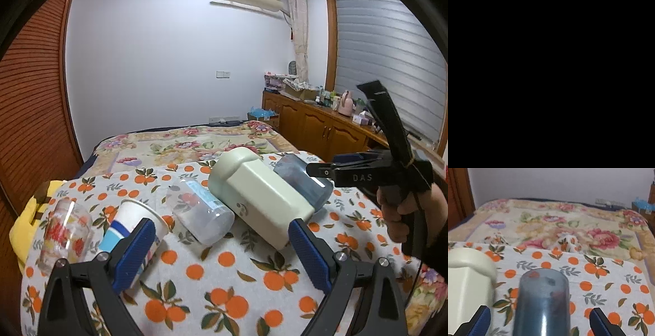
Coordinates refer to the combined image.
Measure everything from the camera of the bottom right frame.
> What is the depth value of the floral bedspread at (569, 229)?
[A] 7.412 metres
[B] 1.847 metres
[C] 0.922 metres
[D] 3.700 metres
[C]
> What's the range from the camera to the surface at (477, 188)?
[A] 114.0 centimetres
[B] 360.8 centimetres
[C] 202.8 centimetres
[C]
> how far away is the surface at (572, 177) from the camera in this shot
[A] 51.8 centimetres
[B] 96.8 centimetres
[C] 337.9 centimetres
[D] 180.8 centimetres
[D]
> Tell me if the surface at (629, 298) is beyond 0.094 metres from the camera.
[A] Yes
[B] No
[A]
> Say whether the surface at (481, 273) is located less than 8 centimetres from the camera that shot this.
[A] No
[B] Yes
[A]
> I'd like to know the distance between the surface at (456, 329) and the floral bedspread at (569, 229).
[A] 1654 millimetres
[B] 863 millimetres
[B]
